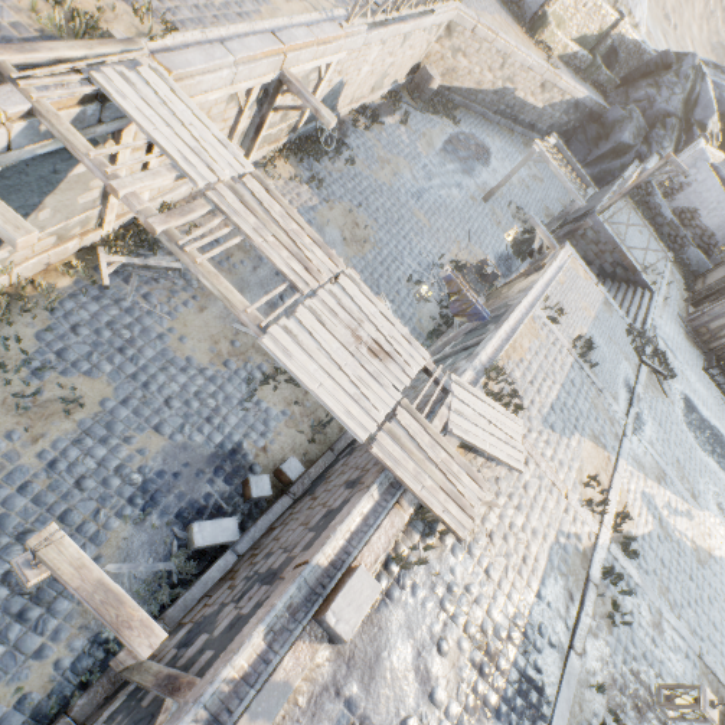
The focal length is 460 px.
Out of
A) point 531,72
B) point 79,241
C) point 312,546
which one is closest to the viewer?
point 312,546

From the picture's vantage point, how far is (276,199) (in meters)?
7.77

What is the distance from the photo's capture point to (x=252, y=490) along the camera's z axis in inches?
334

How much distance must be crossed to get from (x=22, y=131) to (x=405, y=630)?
7.93 meters

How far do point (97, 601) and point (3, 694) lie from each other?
11.3ft

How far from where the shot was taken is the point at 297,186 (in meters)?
14.1

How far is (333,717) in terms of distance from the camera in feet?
15.5

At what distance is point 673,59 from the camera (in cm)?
2902

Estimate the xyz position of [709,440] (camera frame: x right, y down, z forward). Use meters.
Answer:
(11.53, 2.60, 14.45)

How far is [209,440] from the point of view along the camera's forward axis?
8932 millimetres

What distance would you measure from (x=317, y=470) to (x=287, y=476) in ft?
2.27

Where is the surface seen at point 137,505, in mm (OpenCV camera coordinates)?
(-3719, 2402, 7740)

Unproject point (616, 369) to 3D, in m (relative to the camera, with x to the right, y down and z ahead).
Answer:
(7.32, 0.24, 12.88)

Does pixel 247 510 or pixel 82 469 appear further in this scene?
pixel 247 510

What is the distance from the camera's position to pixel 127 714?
208 inches

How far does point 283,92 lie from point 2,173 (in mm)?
6468

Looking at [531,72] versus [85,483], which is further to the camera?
[531,72]

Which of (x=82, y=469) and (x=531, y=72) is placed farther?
(x=531, y=72)

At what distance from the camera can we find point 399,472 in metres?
6.43

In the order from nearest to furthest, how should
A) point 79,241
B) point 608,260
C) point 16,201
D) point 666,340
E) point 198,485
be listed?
point 16,201 < point 198,485 < point 79,241 < point 666,340 < point 608,260

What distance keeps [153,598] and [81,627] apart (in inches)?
37.7

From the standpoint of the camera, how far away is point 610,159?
2857 centimetres

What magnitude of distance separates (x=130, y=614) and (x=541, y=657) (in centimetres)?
582
